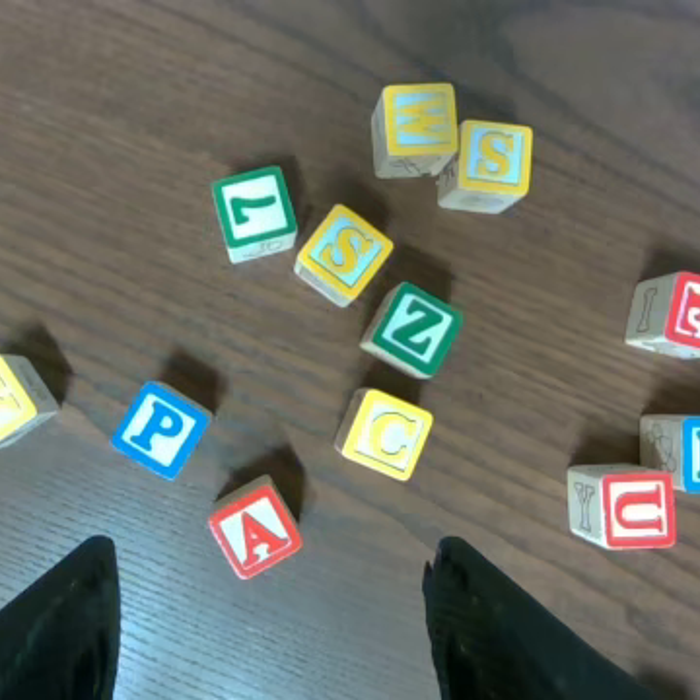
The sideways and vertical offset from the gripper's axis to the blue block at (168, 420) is 40 millimetres left and 66 millimetres down.
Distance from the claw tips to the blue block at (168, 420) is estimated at 166 millimetres.
